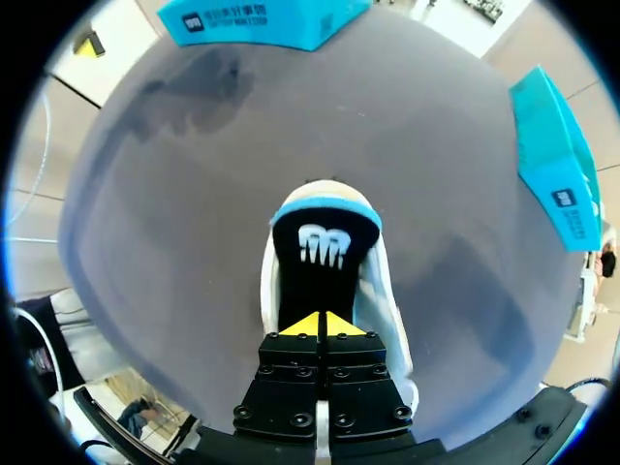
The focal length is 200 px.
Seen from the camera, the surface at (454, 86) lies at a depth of 23 cm.
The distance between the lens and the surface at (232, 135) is 21 cm.
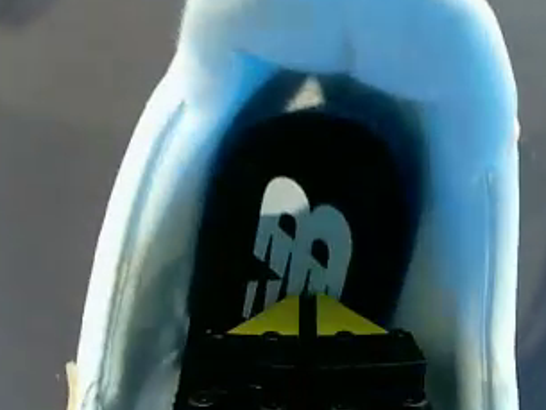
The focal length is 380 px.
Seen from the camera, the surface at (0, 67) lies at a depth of 17 cm.
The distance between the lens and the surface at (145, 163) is 7 cm.
